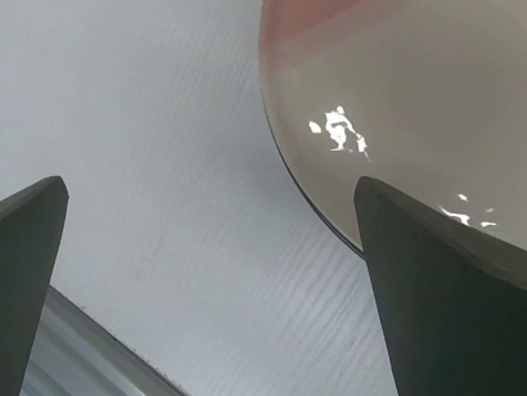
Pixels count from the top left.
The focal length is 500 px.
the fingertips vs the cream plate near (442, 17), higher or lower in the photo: lower
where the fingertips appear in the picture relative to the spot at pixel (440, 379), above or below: above
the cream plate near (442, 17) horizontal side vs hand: right
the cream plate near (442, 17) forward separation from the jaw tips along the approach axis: 84 millimetres
